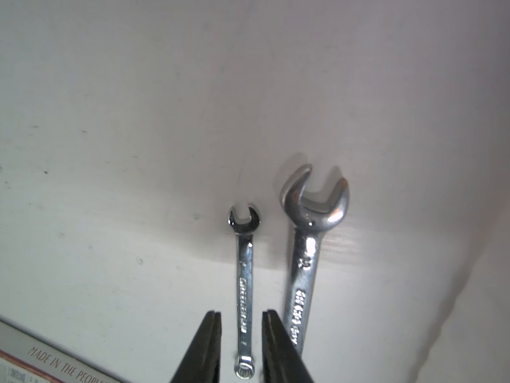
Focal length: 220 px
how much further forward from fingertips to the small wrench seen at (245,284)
2.3 centimetres

